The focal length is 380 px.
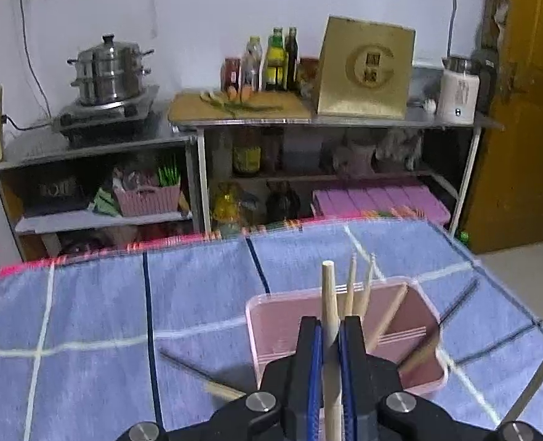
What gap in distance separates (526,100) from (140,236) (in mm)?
1712

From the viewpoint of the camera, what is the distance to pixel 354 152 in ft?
5.148

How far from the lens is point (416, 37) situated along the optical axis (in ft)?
4.840

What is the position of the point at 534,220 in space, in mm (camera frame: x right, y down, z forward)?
(1401, -8, 1678)

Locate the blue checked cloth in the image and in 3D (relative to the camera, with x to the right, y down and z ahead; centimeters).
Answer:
[92, 353], at (-22.4, 15.7, 40.4)

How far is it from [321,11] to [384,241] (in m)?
1.197

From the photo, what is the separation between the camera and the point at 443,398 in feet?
1.131

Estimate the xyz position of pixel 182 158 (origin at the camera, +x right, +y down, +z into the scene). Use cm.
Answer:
(-29.8, -20.4, 122.2)

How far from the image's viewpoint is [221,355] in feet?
1.355

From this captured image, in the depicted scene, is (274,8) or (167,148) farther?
(274,8)

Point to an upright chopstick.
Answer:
(333, 415)

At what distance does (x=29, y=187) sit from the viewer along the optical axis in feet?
3.909

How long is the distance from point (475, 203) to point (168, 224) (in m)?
1.285

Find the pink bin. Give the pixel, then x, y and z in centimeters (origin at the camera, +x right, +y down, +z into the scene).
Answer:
(276, 329), at (0.3, 9.3, 31.7)

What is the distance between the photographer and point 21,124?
46.86 inches

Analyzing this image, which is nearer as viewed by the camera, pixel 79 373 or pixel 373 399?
pixel 373 399

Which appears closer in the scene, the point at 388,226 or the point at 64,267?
the point at 64,267

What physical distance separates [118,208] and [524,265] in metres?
1.873

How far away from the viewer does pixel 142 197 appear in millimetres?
1186

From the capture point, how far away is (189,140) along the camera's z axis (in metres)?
1.101
